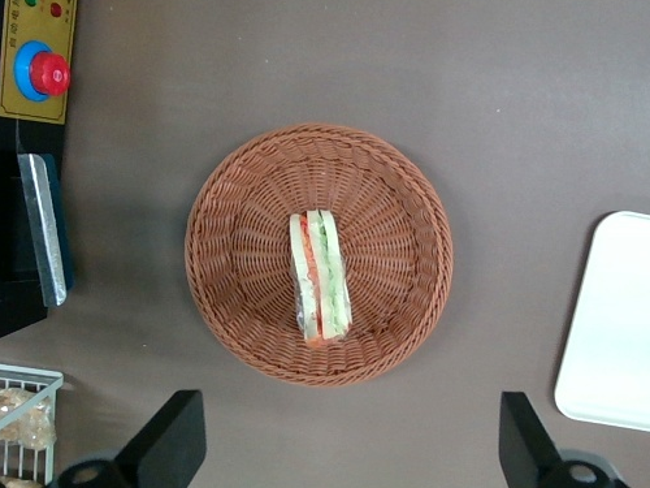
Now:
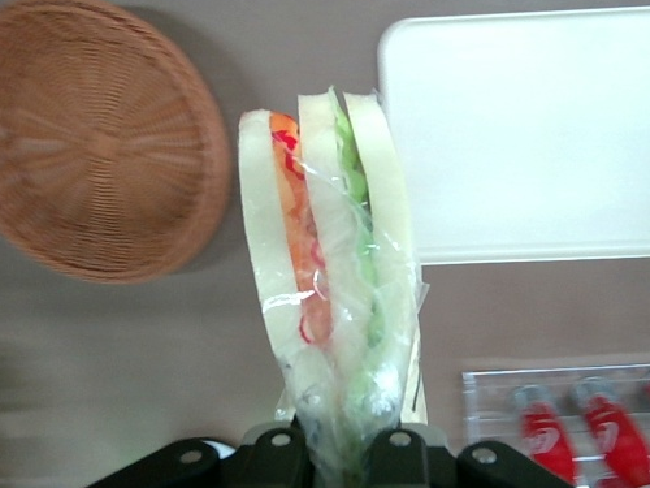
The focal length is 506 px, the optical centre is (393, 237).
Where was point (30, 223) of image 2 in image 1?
[227, 308]
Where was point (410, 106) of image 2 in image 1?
[603, 280]
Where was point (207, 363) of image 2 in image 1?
[333, 472]
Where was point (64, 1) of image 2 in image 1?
[353, 135]
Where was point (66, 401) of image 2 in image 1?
hidden
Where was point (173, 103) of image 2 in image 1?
[399, 232]
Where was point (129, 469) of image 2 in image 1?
on the gripper
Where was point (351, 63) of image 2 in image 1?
[563, 233]
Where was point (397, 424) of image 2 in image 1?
on the gripper
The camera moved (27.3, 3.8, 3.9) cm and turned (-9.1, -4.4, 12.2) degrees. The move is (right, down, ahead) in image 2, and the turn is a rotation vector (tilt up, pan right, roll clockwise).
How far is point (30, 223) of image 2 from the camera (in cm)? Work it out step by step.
Same point in image 1: (227, 308)
Lens distortion: small
Corrected for the turn = (227, 308) rotated by (9.1, 4.4, -12.2) degrees = (280, 255)
Parallax in x = 280 - 30 = 250 px
Pixels from centre = 280 - 393 = -113 px
Depth = (focal length × move right - pixels from centre × move ahead) / parallax = (506 × 27.3 - (-113) × 3.9) / 250 = (13813.8 - (-440.7)) / 250 = 14254.5 / 250 = 57.0 cm
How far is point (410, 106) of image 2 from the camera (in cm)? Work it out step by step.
Same point in image 1: (603, 280)
Lens distortion: small
Corrected for the turn = (603, 280) rotated by (9.1, 4.4, -12.2) degrees = (647, 149)
Parallax in x = 647 - 410 = 237 px
Pixels from centre = 647 - 393 = 254 px
Depth = (focal length × move right - pixels from centre × move ahead) / parallax = (506 × 27.3 - 254 × 3.9) / 237 = (13813.8 - 990.6) / 237 = 12823.2 / 237 = 54.1 cm
